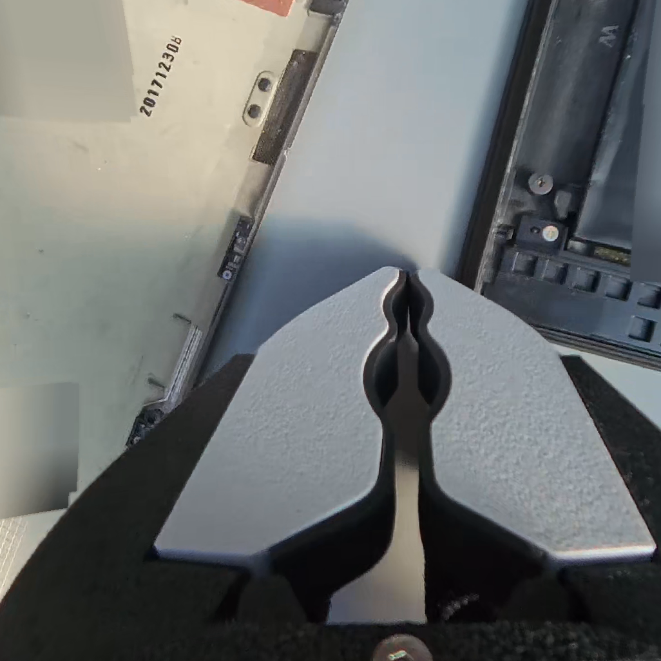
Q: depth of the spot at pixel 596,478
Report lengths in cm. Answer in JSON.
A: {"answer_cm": 7}
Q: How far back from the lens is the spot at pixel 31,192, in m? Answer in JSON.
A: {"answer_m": 0.17}
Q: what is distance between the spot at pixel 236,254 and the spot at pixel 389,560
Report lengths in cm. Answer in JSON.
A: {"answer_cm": 10}
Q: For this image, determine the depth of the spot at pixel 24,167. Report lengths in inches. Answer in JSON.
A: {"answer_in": 7}
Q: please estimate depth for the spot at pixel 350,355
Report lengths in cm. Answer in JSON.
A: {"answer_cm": 9}
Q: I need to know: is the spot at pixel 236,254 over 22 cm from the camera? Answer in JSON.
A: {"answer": false}
